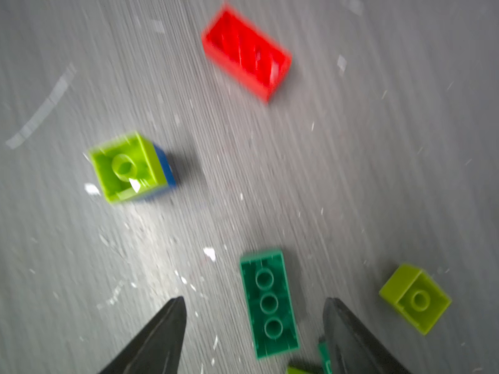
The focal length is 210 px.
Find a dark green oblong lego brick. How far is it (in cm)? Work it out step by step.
Location: (274, 334)
Opposite edges: (247, 307), (290, 299)
Size in pixels = √((290 − 247)² + (307 − 299)²) = 44 px
Actual size ≈ 3.1 cm
Depth = focal length × actual size / size in pixels = 210 × 3.1 / 44 = 14.8 cm
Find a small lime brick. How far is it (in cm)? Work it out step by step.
Location: (410, 291)
Opposite edges: (401, 314), (431, 278)
Size in pixels = √((431 − 401)² + (314 − 278)²) = 47 px
Actual size ≈ 3.3 cm
Depth = focal length × actual size / size in pixels = 210 × 3.3 / 47 = 14.7 cm
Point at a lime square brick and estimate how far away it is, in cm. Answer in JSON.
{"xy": [133, 172], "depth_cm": 13.1}
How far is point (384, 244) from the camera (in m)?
0.176
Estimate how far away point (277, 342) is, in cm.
14.9
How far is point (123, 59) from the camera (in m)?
0.175
